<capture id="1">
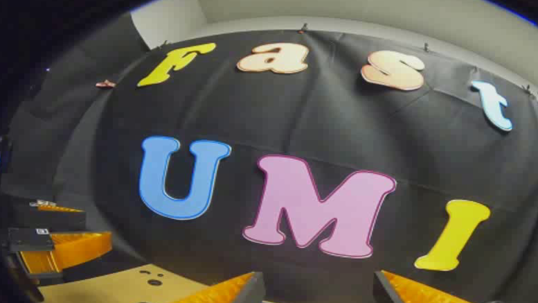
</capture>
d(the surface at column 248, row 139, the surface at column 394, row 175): 47.3 cm
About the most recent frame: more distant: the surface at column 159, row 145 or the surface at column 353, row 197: The surface at column 159, row 145
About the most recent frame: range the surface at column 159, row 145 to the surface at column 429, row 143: 92.1 cm
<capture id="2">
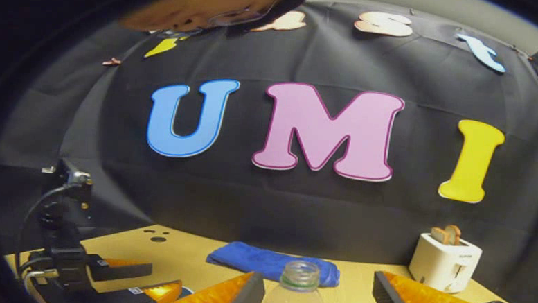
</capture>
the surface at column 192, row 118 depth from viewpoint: 78.4 cm
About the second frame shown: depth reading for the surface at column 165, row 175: 77.5 cm
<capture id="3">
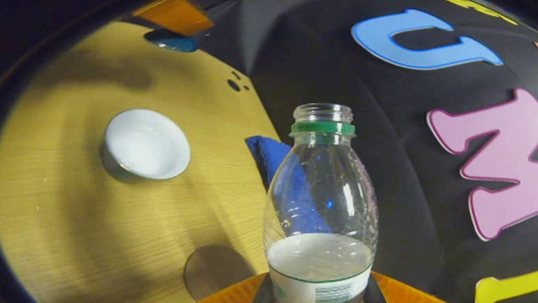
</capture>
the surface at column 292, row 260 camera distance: 9.4 cm
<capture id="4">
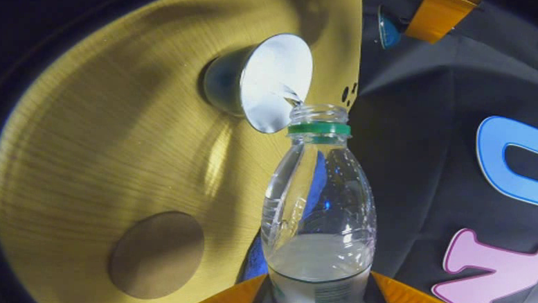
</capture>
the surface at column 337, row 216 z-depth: 9.5 cm
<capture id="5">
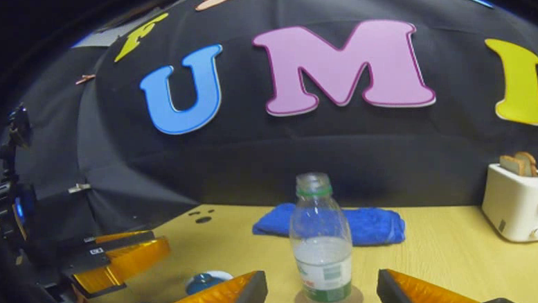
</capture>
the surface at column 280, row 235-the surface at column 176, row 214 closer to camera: The surface at column 280, row 235
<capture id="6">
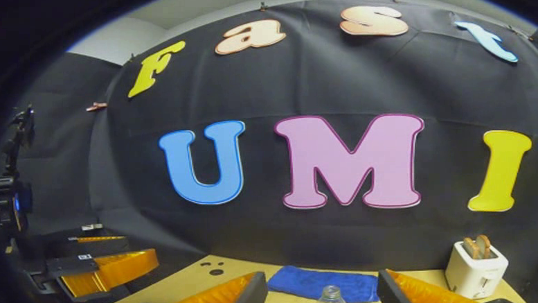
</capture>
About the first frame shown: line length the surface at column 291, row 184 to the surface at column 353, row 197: 18.9 cm
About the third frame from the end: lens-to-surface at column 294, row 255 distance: 9.5 cm
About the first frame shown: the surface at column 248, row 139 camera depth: 72.9 cm
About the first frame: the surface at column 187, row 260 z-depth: 68.9 cm
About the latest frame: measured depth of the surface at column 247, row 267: 78.6 cm
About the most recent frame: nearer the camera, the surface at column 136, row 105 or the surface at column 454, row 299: The surface at column 454, row 299
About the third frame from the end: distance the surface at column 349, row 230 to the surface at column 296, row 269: 3.3 cm
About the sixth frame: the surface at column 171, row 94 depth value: 93.4 cm
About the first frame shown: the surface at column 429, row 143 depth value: 61.0 cm
